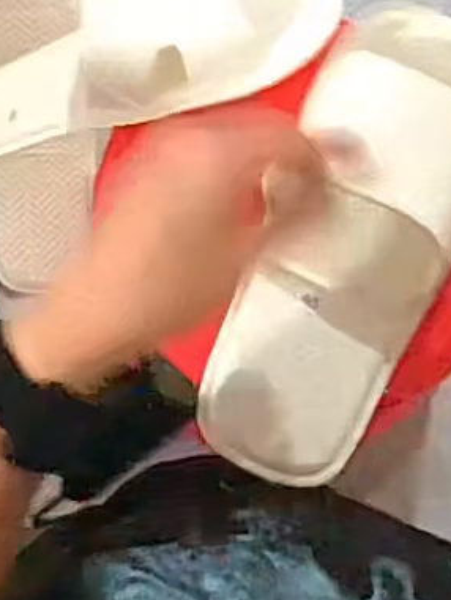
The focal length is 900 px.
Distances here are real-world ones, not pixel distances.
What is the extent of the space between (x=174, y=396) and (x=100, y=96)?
20.3 centimetres

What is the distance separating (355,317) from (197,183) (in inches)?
7.49

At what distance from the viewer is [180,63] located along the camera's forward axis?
48.7 centimetres

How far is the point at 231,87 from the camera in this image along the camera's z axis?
49.4cm

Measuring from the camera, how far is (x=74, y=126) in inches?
20.68

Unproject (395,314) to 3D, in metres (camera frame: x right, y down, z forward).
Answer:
(0.091, 0.007, 0.495)

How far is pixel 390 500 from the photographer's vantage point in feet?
2.520

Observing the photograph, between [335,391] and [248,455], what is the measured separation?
2.25 inches

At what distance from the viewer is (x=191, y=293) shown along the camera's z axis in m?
0.359

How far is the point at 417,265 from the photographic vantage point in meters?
0.485

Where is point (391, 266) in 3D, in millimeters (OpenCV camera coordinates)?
(88, -19, 489)

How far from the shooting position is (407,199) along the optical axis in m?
0.472

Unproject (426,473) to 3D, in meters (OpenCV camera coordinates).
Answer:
(0.161, 0.138, 0.762)

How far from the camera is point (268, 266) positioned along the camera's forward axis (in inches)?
20.17

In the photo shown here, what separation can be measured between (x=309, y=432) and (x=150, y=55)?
221mm

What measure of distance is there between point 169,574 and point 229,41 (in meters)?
0.276

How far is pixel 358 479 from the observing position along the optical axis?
2.540 feet
